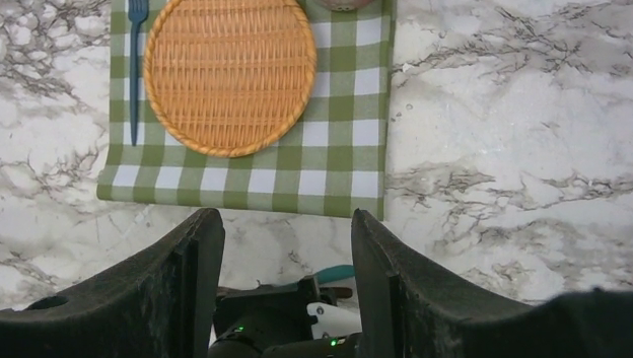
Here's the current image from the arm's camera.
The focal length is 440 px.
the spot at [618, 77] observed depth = 15.0 inches
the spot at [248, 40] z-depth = 16.8 inches
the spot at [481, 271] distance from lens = 16.3 inches
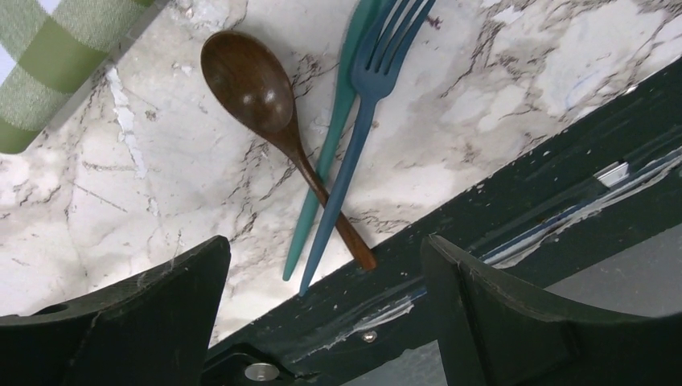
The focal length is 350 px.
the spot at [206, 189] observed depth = 7.7 inches
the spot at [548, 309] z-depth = 2.7 inches
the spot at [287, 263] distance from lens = 9.0 inches
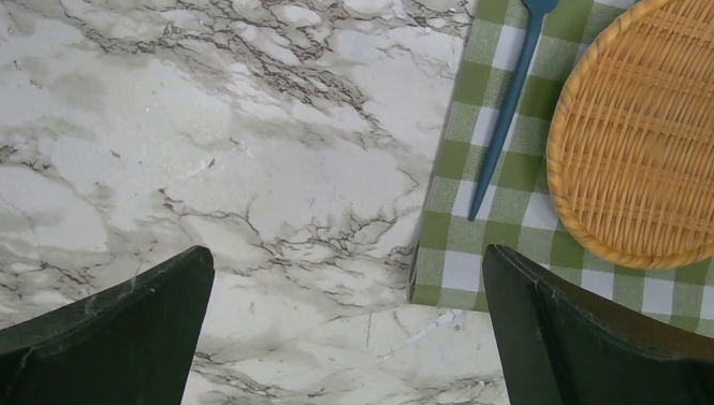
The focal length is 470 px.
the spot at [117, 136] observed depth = 10.8 inches
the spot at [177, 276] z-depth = 4.8 inches
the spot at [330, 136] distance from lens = 11.2 inches
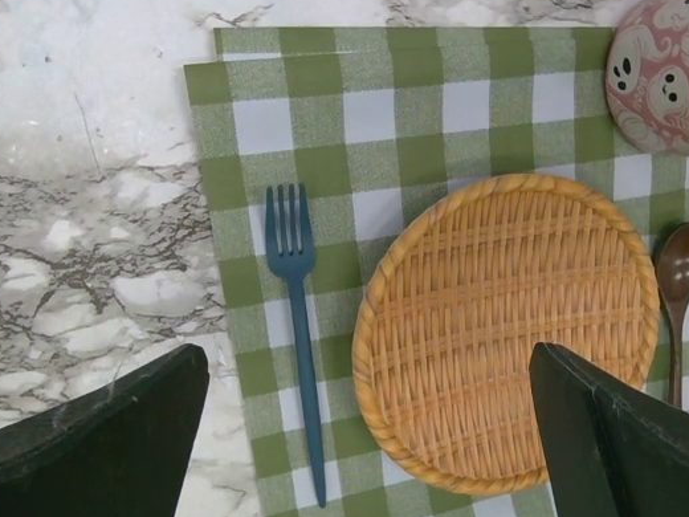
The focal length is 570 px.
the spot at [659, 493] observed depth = 3.0 inches
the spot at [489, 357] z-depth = 12.2 inches
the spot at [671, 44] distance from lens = 9.6 inches
